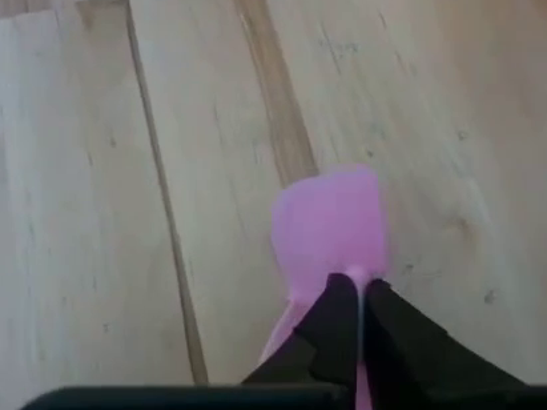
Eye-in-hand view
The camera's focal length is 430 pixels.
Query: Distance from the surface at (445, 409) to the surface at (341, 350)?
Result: ~2.1 cm
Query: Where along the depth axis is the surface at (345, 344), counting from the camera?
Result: ~6.9 cm
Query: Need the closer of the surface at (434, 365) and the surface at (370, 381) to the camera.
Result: the surface at (434, 365)
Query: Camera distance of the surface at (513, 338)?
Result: ~11.5 cm
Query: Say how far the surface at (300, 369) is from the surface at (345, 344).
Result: ~1.1 cm
